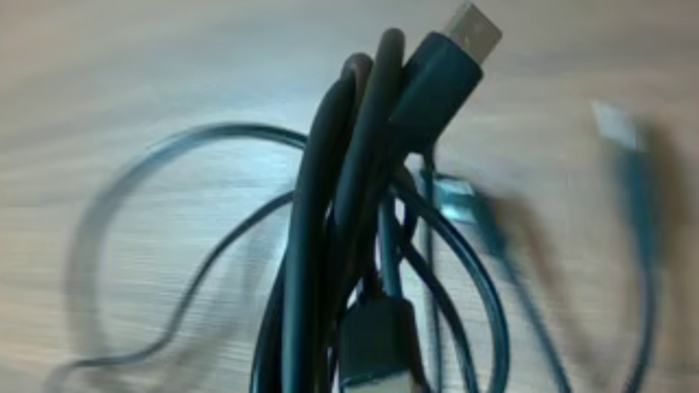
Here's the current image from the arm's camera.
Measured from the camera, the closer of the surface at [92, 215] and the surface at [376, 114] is the surface at [376, 114].
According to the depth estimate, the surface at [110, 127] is 409mm from the camera.
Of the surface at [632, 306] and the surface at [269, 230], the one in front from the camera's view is the surface at [632, 306].
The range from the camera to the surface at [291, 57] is 340mm.
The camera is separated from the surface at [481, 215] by 268mm.
